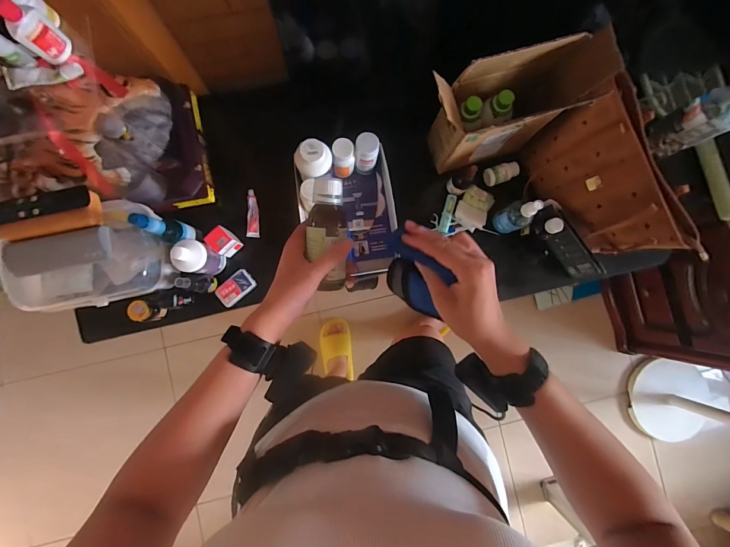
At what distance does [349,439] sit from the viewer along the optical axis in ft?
1.104

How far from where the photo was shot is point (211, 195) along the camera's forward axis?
2.467ft

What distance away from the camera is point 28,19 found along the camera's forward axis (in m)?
0.386

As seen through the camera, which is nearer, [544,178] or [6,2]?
[6,2]

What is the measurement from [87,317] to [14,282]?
0.139m

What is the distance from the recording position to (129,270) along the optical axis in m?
0.659

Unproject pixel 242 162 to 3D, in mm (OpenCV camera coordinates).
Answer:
(-340, -307, 959)

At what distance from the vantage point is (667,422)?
1345 millimetres

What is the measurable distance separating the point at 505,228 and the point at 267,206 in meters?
0.671

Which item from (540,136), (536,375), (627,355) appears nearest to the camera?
(536,375)

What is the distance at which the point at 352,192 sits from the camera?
2.626 ft

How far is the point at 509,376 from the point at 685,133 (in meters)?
0.764

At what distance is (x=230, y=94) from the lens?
0.845 metres

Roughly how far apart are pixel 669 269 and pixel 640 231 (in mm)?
598

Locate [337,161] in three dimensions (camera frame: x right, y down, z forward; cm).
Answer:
(-5.7, -22.9, 70.9)

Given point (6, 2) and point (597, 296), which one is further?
point (597, 296)

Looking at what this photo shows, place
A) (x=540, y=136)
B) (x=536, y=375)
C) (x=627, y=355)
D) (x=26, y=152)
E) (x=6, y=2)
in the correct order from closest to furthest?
(x=536, y=375)
(x=6, y=2)
(x=26, y=152)
(x=540, y=136)
(x=627, y=355)

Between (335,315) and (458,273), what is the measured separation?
997 millimetres

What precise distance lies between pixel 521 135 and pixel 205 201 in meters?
0.691

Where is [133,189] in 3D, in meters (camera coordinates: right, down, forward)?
(-0.458, -0.167, 0.686)

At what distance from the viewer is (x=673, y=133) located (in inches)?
28.68

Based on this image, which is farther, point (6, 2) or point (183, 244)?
point (183, 244)

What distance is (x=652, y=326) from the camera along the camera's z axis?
1188 millimetres
